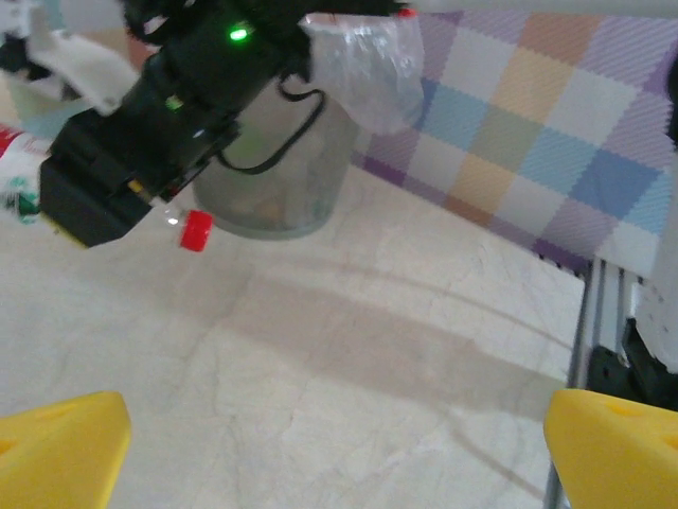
Query: If you average the pixel positions of the red cap at [198, 222] and the bottle at [24, 151], is the result to the left or right of the red cap at [198, 222]?
Result: left
Query: If the red cap at [198, 222] had been mistakenly moved to exactly where the bottle at [24, 151] is, which way would it need to go back in the image, right or left?
Result: right
